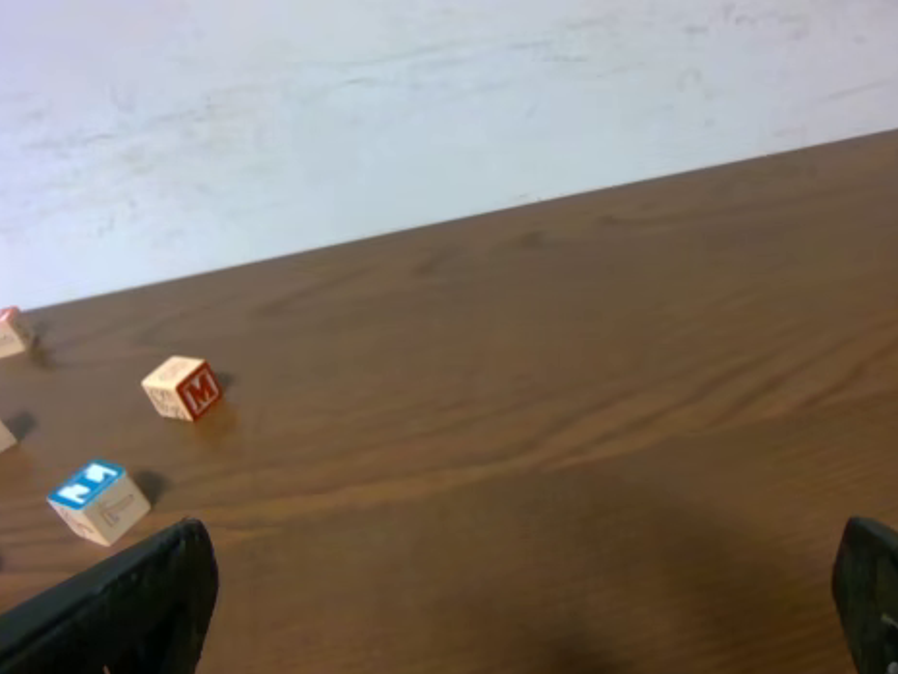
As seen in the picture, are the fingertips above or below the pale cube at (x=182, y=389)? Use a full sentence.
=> The fingertips appear below the pale cube at (x=182, y=389) in the picture.
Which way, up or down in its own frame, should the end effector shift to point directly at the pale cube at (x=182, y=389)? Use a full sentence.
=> To aim directly at the pale cube at (x=182, y=389), the end effector must shift, in its own frame, down.
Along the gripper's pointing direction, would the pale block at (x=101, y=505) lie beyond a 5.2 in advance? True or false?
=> True
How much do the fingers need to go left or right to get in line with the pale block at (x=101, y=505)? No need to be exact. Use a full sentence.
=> Taken left-right from the claw, the pale block at (x=101, y=505) is located 22 cm to the left.
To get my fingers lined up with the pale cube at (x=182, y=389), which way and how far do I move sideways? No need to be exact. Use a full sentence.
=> The off-center distance of the pale cube at (x=182, y=389) from the gripper centerline is 21 cm to the left.
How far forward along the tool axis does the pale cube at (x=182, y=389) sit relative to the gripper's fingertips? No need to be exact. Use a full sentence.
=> Only counting the approach direction, the pale cube at (x=182, y=389) is forward of the fingertip plane by 28 cm.
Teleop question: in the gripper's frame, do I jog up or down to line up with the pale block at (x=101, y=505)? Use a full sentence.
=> To aim directly at the pale block at (x=101, y=505), the end effector must shift, in its own frame, down.
